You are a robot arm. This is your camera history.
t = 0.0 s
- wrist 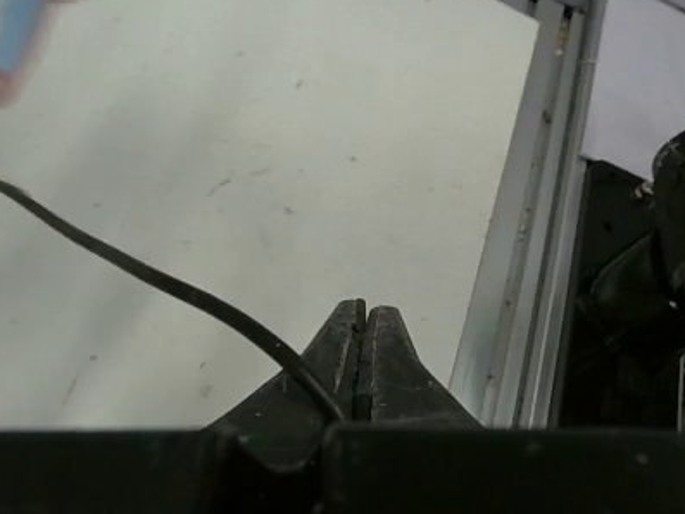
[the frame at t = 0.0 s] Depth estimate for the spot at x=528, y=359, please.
36.2 cm.
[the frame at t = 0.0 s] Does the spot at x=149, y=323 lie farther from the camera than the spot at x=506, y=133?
No.
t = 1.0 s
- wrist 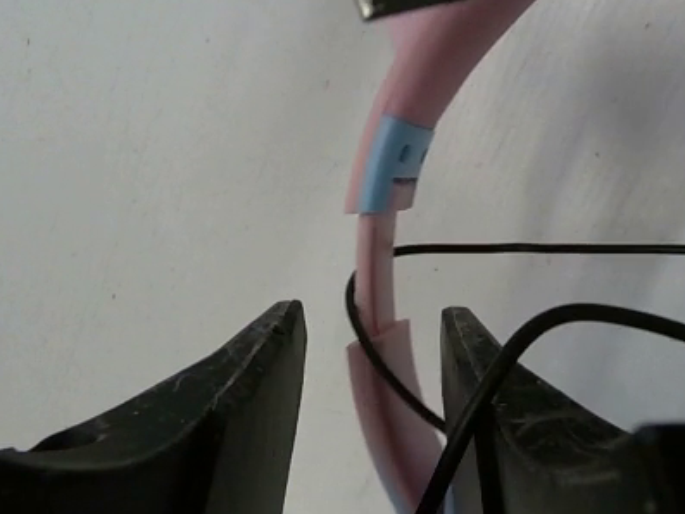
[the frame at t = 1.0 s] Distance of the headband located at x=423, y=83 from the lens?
14.2 cm.
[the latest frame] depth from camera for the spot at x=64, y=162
36.8 cm.
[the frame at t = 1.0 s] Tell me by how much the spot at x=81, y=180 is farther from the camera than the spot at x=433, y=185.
10.4 cm.
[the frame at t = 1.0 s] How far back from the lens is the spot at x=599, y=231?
22.8 cm.
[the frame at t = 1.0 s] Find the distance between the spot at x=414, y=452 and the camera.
16.0 cm.
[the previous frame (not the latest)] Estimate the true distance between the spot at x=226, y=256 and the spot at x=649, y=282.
20.3 cm.
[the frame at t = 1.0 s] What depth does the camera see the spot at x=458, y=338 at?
11.7 cm.
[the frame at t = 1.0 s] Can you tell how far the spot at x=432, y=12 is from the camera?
14.0 cm.
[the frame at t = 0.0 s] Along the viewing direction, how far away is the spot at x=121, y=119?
34.3 cm.
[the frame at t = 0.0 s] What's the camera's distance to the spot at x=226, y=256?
32.7 cm.
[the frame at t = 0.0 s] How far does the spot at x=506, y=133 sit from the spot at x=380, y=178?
9.6 cm.
